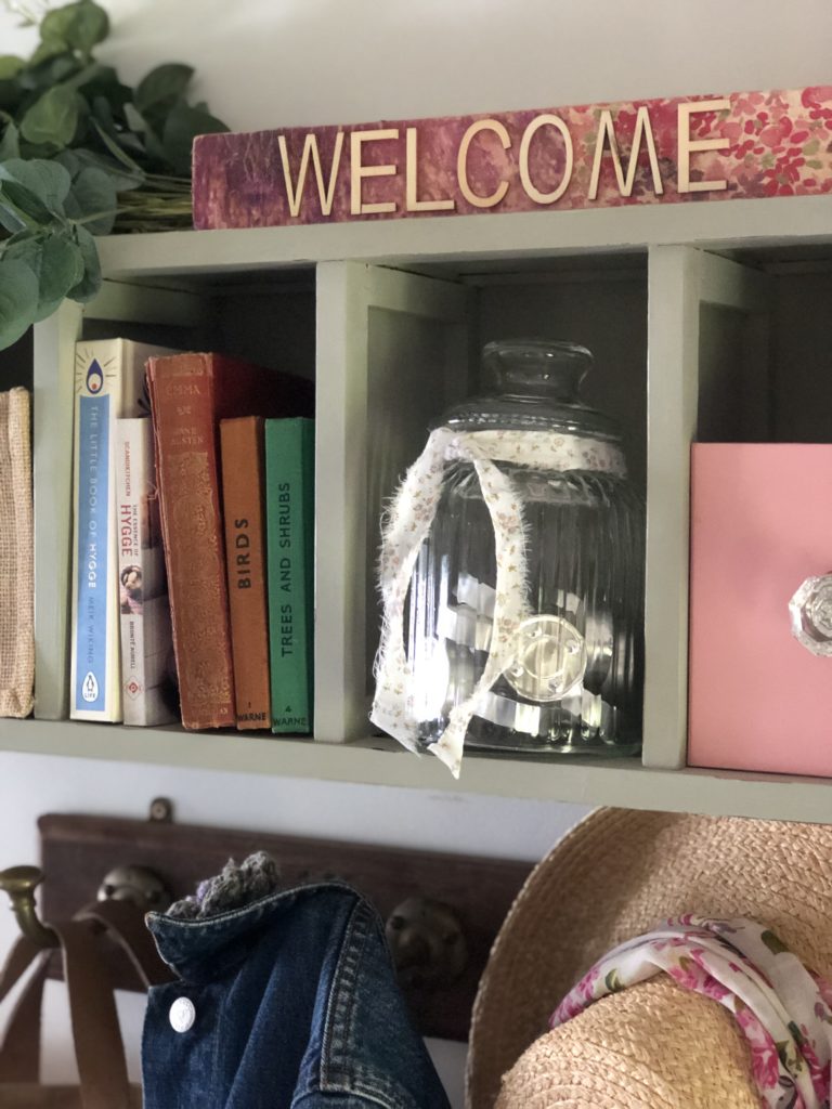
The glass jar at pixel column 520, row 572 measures twelve centimetres across.
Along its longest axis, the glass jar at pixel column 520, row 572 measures nineteen centimetres.
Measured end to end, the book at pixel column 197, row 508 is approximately eighteen centimetres.
